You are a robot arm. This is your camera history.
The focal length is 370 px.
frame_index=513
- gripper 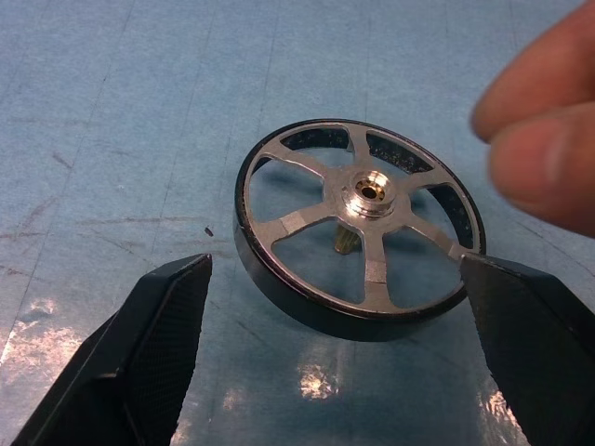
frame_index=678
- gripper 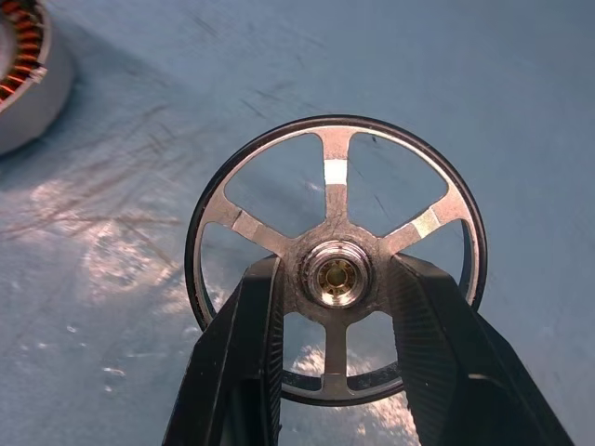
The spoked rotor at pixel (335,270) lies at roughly 9.7 centimeters from the camera.
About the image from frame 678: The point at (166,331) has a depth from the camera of 18.0 centimeters.
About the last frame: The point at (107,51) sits 21.7 centimeters from the camera.
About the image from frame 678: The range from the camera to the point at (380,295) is 9.8 centimeters.
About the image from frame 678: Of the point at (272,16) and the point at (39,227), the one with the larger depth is the point at (272,16).
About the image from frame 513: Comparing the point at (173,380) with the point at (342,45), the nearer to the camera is the point at (173,380).
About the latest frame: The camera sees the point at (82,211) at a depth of 18.9 centimeters.
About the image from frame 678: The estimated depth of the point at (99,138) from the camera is 19.9 centimeters.
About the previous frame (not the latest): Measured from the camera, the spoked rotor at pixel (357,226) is 12.5 centimeters away.
